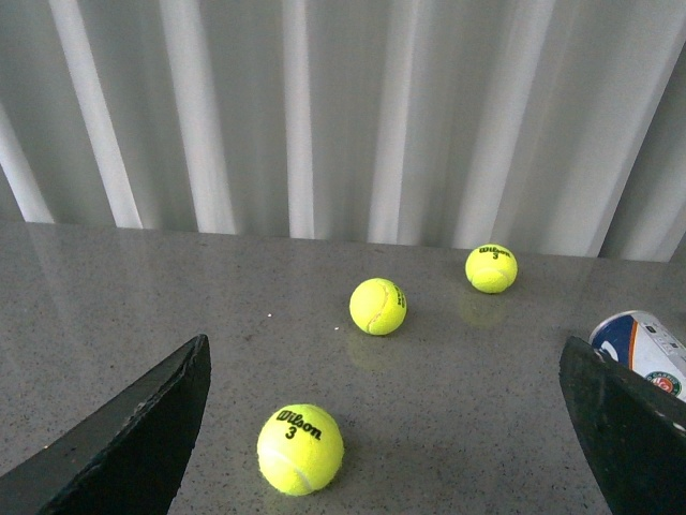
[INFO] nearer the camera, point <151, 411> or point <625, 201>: point <151, 411>
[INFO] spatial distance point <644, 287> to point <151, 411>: 76 centimeters
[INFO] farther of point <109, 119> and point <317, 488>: point <109, 119>
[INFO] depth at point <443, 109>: 61 centimeters
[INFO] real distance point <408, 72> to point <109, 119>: 42 centimeters
